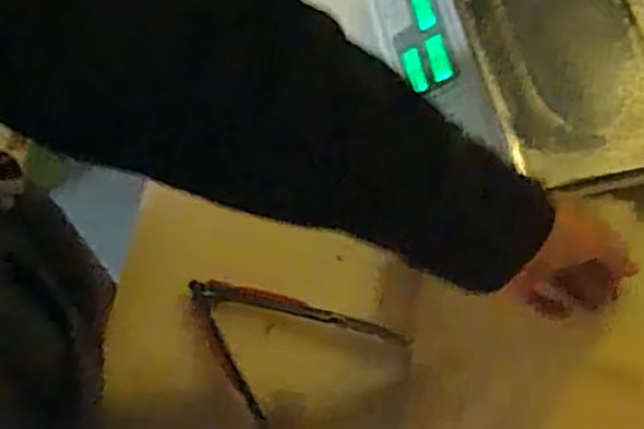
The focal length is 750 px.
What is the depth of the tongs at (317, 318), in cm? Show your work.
Edges: (251, 419), (405, 336)
True size ≈ 17.1 cm
Apparent size = √((405 − 251)² + (419 − 336)²) = 175 px
Depth = focal length × true size ÷ apparent size = 750 × 17.1 ÷ 175 = 73.3 cm
